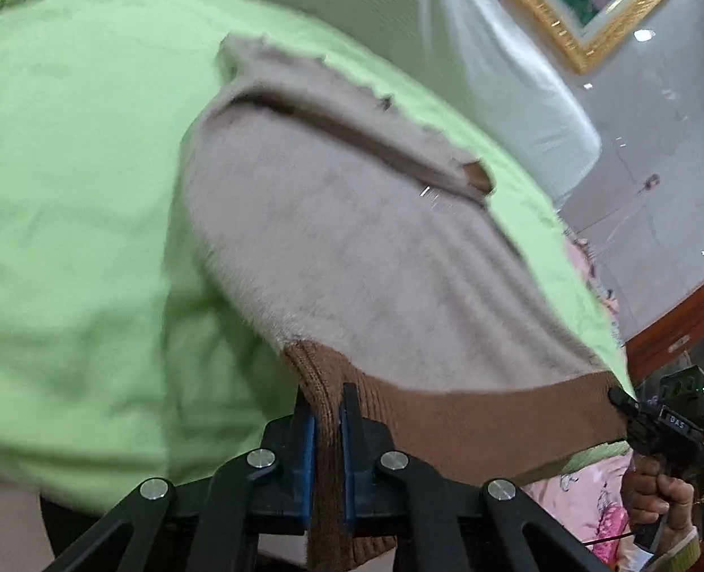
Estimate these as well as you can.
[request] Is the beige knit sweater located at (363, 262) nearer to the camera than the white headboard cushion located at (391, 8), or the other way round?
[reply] The beige knit sweater is nearer.
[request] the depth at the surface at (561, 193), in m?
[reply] Roughly 1.027 meters.
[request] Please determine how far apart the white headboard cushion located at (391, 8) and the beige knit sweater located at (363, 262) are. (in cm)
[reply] It comes to 58.3 centimeters.
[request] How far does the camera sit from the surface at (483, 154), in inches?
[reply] That's 30.1 inches.
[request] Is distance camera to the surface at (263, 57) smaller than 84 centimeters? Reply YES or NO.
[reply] YES.
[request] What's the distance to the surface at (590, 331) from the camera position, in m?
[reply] Around 0.628 meters.
